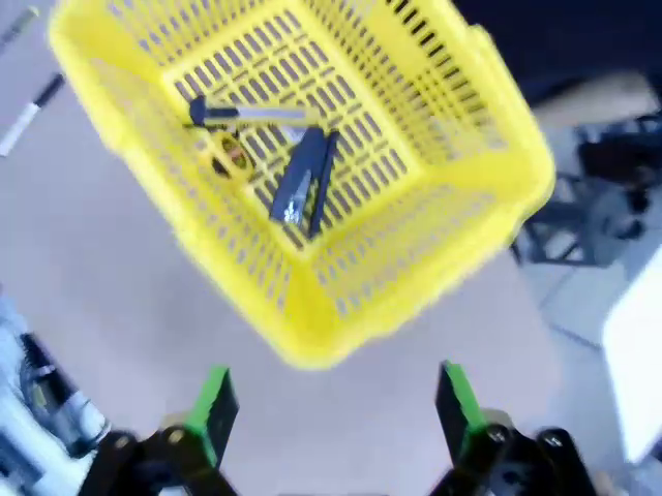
Please tell me whether the spot at (585,152) or the stapler near (302,179) is farther from the camera. the spot at (585,152)
Which one's further back, the spot at (379,268) or the spot at (265,315)? the spot at (379,268)
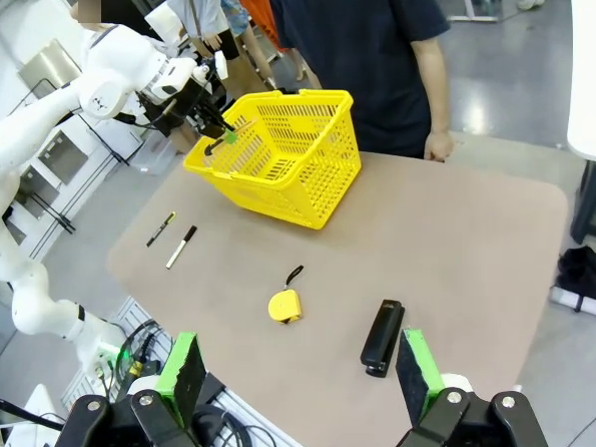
Please tell me whether the tape measure near (284,306) or the spot at (8,301) is farther from the camera. the spot at (8,301)
Which one's further back, the spot at (185,287) or the stapler near (383,336)? the spot at (185,287)
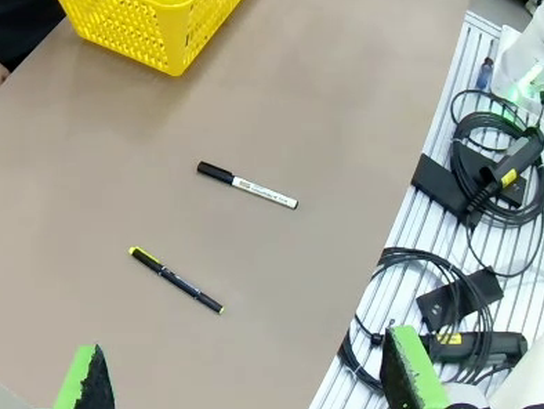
Please tell me whether the spot at (42,388) or the spot at (322,84) is farther from the camera. the spot at (322,84)
Which one's further back, the spot at (84,339) or the spot at (17,51)? the spot at (17,51)
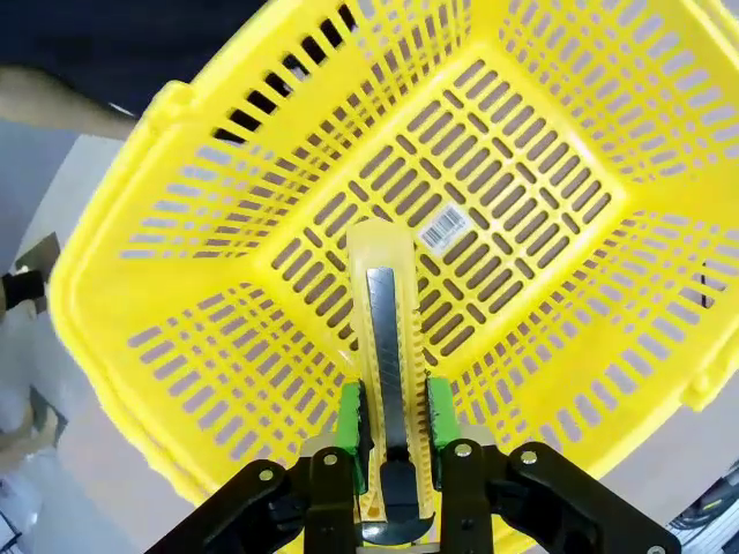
Please tell me whether the spot at (43,300) or the yellow-and-black utility knife near (392,346) is farther from the camera. the spot at (43,300)
Which one's further back, the spot at (529,335) or the spot at (218,476)? the spot at (529,335)
